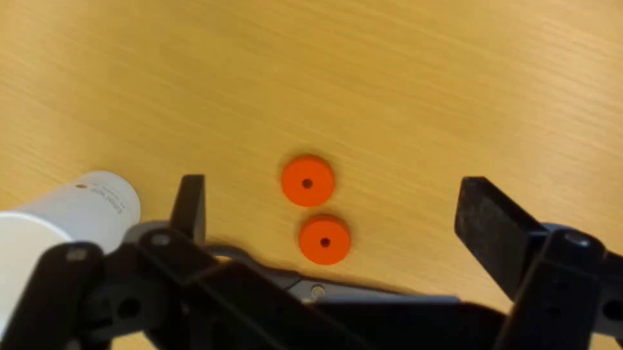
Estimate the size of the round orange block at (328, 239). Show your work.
Actual size ≈ 3.6 cm
Edge pixels: (298, 239), (350, 239)
Apparent size = 350 - 298 = 52 px
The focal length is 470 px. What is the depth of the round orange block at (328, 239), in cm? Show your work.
Depth = focal length * actual size / apparent size = 470 * 3.6 / 52 = 32.5 cm
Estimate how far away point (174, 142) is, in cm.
34.9
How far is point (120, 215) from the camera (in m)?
0.322
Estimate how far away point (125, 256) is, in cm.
11.5
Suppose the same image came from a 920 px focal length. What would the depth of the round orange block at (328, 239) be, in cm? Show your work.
Depth = focal length * actual size / apparent size = 920 * 3.6 / 52 = 63.7 cm
